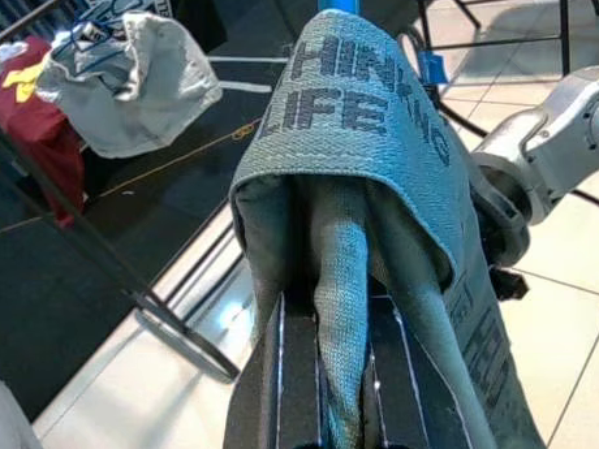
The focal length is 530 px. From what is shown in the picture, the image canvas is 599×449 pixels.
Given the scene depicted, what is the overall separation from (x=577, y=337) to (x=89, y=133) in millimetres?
1125

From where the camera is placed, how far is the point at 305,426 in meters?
0.070

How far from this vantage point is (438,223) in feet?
0.346

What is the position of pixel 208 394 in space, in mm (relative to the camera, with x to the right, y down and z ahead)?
(-223, 418, 1317)

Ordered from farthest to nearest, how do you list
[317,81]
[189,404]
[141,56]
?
[189,404] → [141,56] → [317,81]

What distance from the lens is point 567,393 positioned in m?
1.018

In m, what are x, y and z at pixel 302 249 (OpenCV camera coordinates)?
(0.001, 0.004, 0.093)

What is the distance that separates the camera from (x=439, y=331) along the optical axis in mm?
99

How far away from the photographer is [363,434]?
0.073m

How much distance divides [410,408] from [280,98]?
2.92 inches

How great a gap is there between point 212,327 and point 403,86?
56.17 inches

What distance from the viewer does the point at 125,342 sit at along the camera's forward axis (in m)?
1.575

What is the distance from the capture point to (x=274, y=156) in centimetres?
9.1

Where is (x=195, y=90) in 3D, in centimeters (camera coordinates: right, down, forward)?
(-21.5, -27.9, 107.8)

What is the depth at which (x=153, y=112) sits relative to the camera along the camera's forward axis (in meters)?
1.118

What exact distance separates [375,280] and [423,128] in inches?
1.48

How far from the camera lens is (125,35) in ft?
3.388

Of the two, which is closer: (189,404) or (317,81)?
(317,81)

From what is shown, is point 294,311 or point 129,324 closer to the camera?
point 294,311

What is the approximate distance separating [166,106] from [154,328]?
74.2 centimetres

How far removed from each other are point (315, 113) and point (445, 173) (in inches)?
1.40

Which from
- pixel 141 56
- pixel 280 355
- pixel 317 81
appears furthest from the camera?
pixel 141 56
